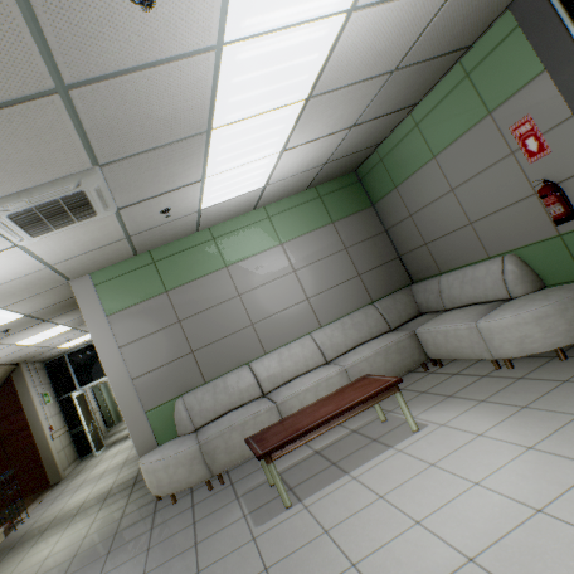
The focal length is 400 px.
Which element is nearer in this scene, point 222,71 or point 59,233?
point 222,71

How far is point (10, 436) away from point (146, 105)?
11.1 m

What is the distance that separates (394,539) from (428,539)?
23 cm

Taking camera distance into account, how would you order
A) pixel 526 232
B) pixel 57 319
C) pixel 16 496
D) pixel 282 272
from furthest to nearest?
pixel 16 496
pixel 57 319
pixel 282 272
pixel 526 232

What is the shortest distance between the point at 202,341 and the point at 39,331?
14.0 feet

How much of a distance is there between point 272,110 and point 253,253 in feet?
10.0

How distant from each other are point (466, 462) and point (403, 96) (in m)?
3.89

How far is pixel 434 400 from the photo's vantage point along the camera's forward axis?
15.5ft

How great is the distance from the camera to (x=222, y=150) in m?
3.89

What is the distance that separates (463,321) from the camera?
5.01 metres

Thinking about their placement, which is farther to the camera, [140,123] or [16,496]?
[16,496]

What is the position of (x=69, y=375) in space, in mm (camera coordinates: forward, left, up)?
(12515, 7025, -2839)

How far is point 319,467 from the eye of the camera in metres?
4.28

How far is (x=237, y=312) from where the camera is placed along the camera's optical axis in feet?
20.5

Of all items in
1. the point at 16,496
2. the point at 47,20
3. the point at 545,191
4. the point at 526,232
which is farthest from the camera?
the point at 16,496

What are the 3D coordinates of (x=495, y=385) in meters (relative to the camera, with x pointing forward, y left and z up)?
(4.43, -2.11, -1.00)

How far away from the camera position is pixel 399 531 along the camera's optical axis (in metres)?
2.78

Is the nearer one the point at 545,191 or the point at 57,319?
the point at 545,191

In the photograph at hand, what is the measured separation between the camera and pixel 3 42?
1719mm

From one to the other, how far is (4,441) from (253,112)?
11.2m

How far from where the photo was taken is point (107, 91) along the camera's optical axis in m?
2.35

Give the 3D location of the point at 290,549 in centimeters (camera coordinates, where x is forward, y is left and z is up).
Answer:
(309, 0, -192)

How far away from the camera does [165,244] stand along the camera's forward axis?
20.1ft
